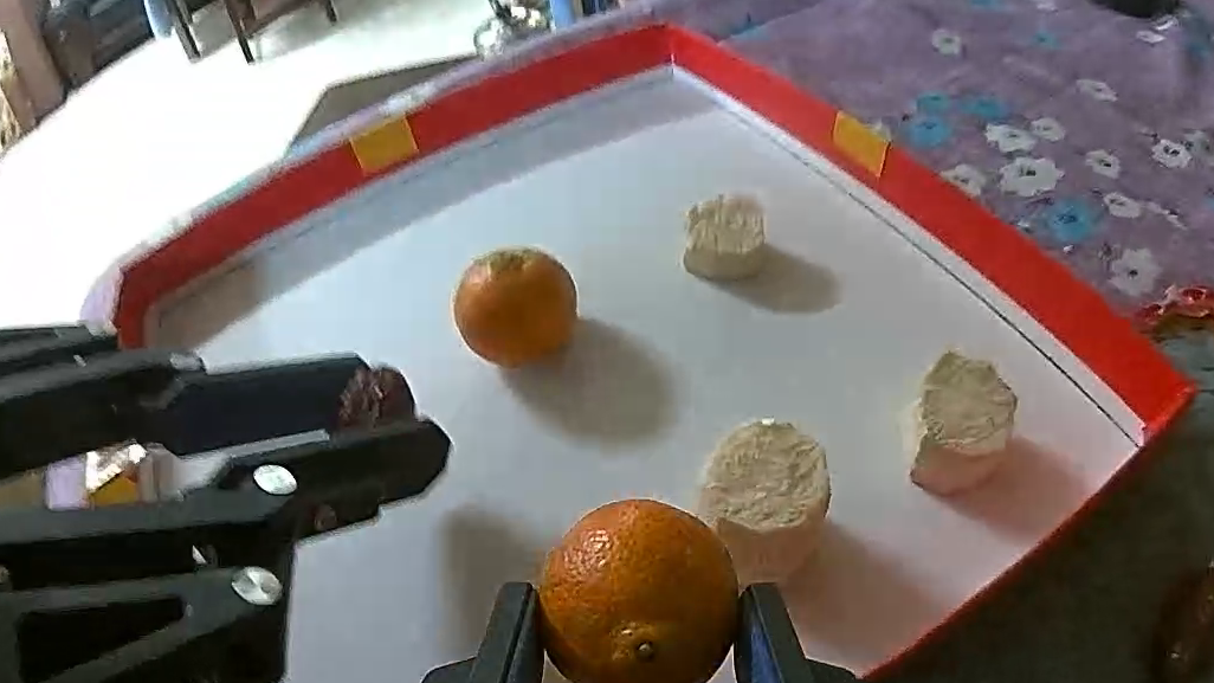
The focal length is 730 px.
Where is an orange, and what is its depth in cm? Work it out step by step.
Pixel: (641, 582)
Edge pixels: (541, 605), (736, 599)
Span in the image = sqrt((736 - 541)**2 + (605 - 599)**2) = 195 px
Real span ~ 3.0 cm
Depth = focal length * real span / span in the image = 730 * 3.0 / 195 = 11.2 cm
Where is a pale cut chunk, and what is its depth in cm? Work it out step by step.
Pixel: (767, 476)
Edge pixels: (698, 502), (828, 502)
Span in the image = 828 - 698 = 130 px
Real span ~ 2.5 cm
Depth = focal length * real span / span in the image = 730 * 2.5 / 130 = 14.0 cm
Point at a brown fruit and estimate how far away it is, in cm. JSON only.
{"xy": [1200, 609], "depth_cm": 12.5}
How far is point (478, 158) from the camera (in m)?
0.279
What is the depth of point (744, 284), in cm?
21.1
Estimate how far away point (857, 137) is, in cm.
21.9
